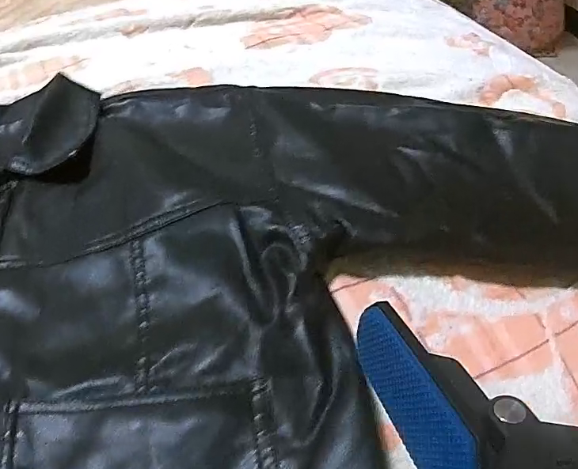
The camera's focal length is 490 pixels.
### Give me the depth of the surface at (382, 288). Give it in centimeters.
27.4 cm

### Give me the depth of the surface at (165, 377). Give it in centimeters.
23.6 cm

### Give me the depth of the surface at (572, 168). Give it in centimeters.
30.4 cm

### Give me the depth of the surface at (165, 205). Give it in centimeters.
30.6 cm

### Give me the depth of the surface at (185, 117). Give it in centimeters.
36.7 cm

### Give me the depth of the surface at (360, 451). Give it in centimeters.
20.0 cm

